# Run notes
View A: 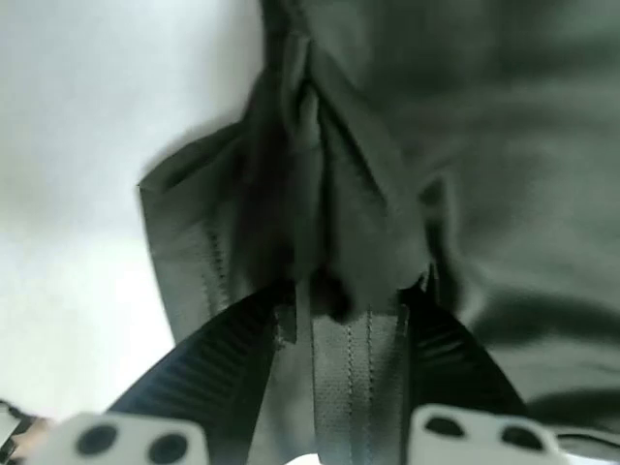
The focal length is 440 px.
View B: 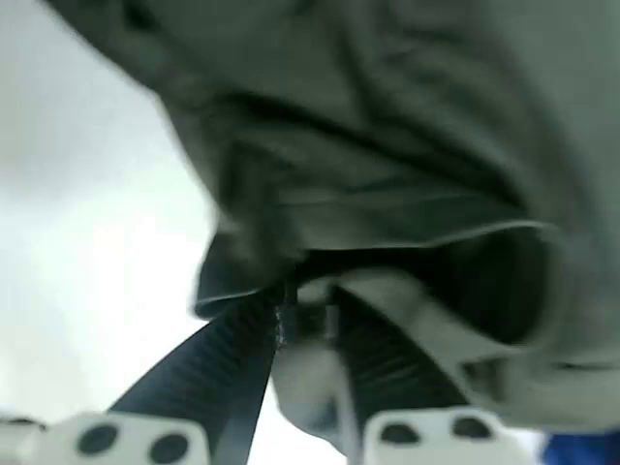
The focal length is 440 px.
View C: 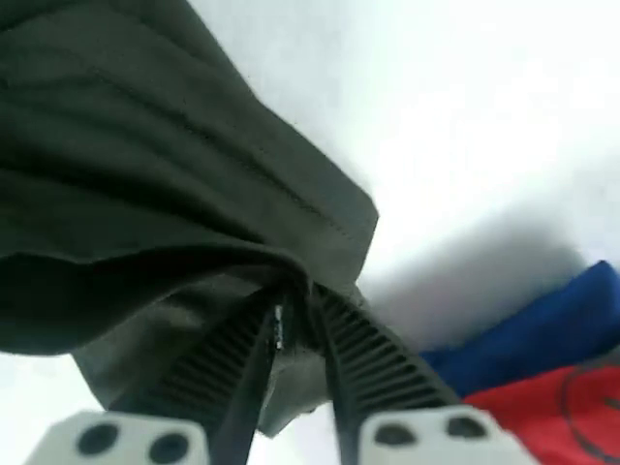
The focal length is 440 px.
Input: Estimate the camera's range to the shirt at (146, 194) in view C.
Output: 0.138 meters
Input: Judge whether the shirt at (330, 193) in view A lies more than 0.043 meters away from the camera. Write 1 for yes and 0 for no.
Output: 1
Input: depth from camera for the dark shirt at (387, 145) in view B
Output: 0.115 meters
